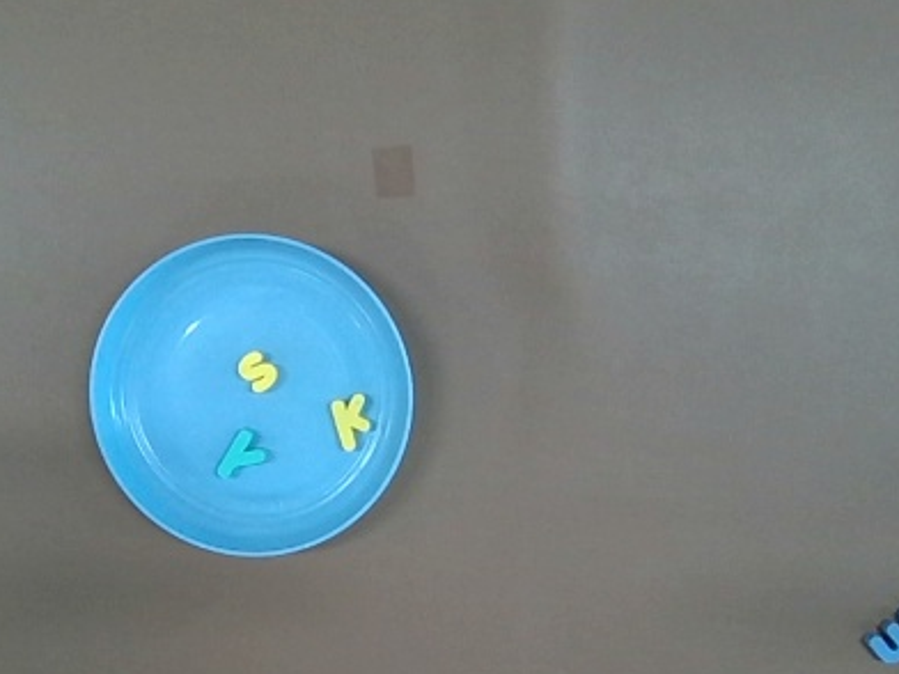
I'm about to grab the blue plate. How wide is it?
7.7 inches

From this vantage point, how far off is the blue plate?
22.0 inches

